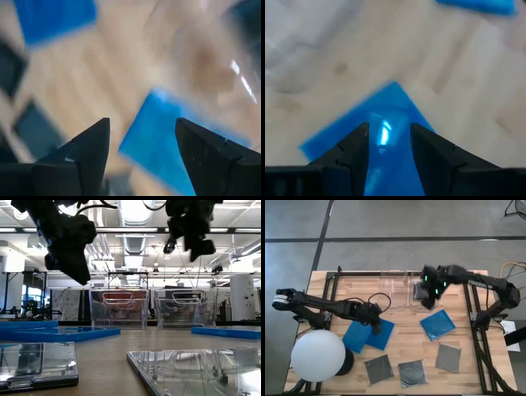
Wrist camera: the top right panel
sensor-to-blue case seen at (x=387, y=109) distance (centimetres):
23.0
